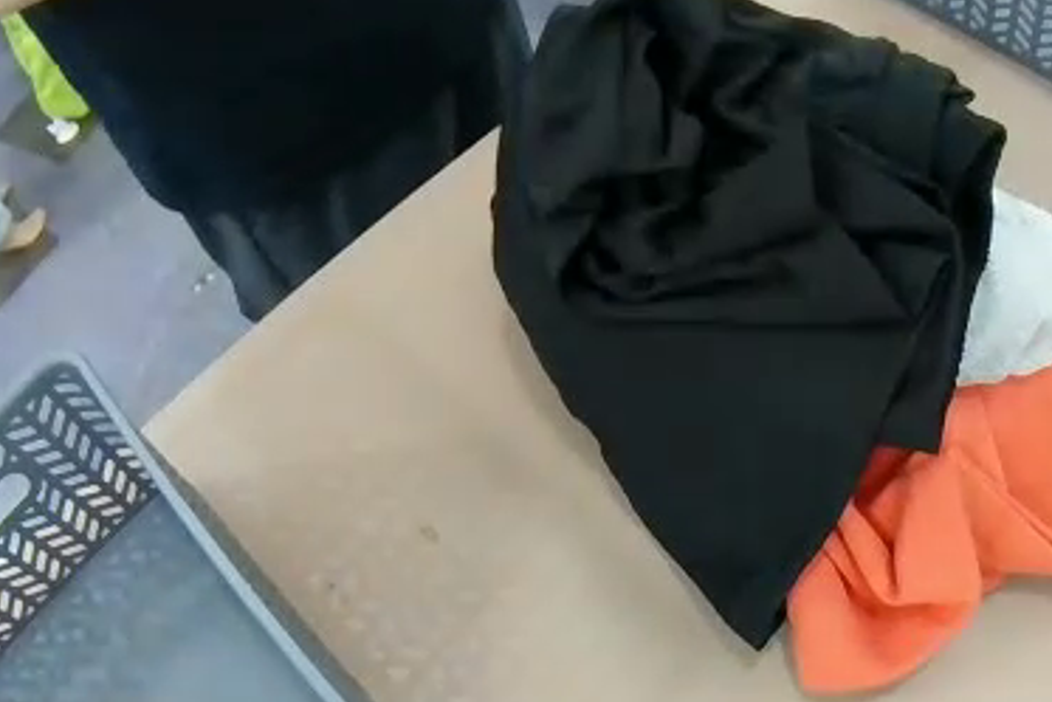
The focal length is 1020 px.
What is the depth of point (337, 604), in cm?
49.5
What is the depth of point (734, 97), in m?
0.416
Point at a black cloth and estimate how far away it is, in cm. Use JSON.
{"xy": [740, 210], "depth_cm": 37.7}
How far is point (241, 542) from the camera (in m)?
0.516
